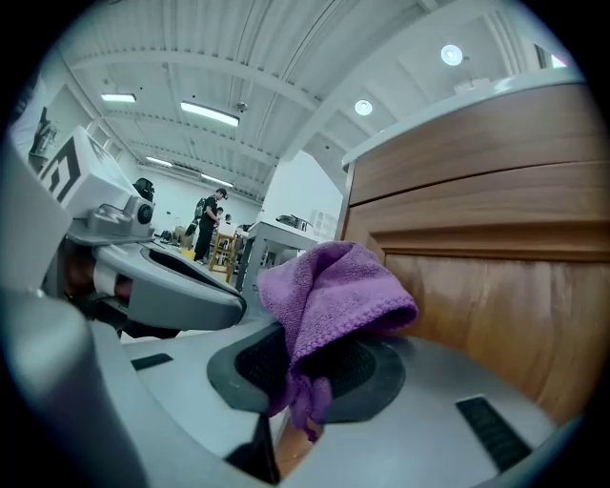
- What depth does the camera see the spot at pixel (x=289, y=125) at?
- Maybe 228.5 cm.
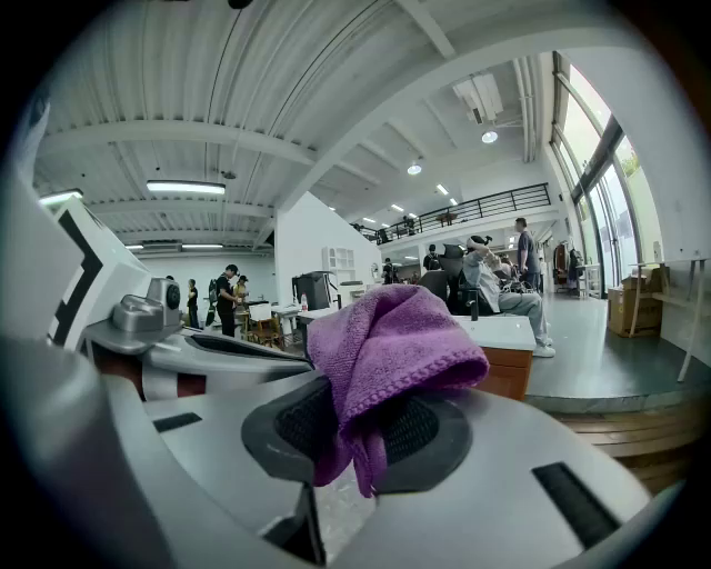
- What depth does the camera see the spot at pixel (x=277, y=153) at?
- Maybe 166.2 cm.
